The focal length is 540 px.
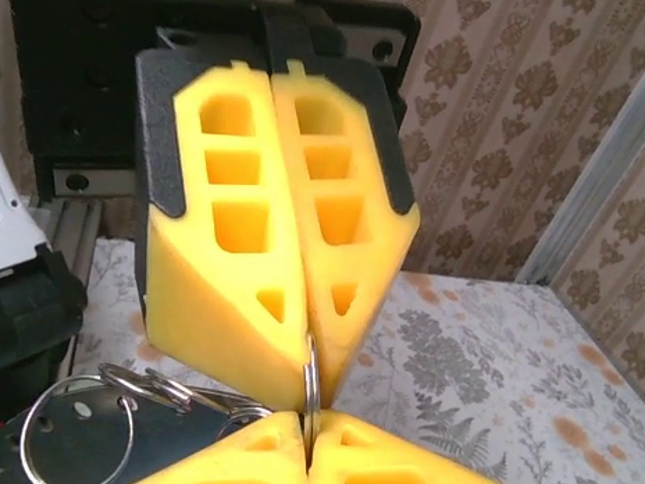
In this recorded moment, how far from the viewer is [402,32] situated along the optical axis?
0.147 m

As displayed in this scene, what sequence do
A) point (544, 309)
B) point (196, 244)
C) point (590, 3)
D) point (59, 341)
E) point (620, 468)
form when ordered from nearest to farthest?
1. point (196, 244)
2. point (59, 341)
3. point (620, 468)
4. point (590, 3)
5. point (544, 309)

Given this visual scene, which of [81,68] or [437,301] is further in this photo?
[437,301]

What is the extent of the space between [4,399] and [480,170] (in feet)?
2.232

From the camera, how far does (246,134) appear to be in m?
0.111

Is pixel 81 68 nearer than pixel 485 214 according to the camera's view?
Yes

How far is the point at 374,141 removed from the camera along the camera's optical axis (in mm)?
115

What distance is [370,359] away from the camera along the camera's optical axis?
63.9cm

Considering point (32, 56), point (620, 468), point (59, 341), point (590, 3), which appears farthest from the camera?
point (590, 3)

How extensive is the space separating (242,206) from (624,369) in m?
0.857

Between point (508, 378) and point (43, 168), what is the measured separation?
0.653 meters

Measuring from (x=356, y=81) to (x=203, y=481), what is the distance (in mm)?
88

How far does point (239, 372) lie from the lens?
0.316ft

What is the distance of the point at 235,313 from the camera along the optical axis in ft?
0.294

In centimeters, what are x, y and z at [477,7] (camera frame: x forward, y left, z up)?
(67.7, -19.3, 29.2)

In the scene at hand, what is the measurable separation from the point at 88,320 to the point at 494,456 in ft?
1.464

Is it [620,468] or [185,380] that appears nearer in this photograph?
[185,380]

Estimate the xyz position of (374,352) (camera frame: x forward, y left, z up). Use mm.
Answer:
(650, -61, -131)

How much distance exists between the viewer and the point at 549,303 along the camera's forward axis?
2.844ft

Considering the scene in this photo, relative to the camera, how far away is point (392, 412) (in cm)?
58.2

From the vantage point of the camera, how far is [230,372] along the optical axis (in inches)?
3.86

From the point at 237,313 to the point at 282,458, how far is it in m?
0.025

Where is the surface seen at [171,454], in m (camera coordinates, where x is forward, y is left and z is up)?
(0.456, 0.128, -0.180)
